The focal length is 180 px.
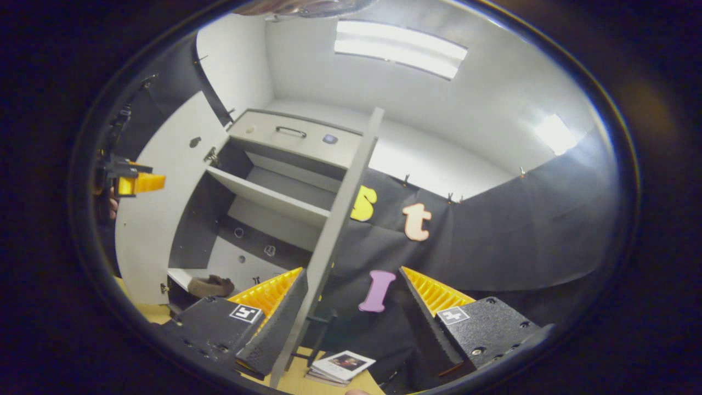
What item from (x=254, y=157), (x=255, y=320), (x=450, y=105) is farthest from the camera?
(x=450, y=105)

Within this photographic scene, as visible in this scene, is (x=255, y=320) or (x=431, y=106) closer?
(x=255, y=320)

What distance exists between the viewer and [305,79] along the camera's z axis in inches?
58.24

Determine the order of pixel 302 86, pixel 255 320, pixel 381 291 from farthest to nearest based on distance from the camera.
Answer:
pixel 302 86
pixel 381 291
pixel 255 320

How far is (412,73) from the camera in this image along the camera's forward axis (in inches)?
42.69

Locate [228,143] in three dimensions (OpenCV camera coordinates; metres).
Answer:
(-0.447, -0.237, 0.477)

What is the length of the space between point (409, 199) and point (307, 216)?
0.699 metres

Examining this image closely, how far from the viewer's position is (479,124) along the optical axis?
130.4cm

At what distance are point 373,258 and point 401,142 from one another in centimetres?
133.6

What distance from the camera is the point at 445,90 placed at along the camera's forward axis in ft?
3.694

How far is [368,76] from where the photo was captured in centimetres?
128.0

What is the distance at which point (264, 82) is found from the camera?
153.6 cm

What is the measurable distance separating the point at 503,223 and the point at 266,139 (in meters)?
1.052

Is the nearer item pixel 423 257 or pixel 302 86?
pixel 423 257

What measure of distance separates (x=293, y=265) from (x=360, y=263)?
348 mm

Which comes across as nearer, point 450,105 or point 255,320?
point 255,320

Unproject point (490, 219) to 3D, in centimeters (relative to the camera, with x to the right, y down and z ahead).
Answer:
(70.1, 9.9, 70.2)

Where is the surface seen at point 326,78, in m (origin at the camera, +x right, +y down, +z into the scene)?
(-0.297, -1.514, 1.429)

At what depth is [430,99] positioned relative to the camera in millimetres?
1301

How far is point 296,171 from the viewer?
636mm

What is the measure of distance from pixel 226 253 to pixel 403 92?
1.950 meters

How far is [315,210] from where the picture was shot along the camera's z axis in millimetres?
417

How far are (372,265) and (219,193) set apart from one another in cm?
79.4
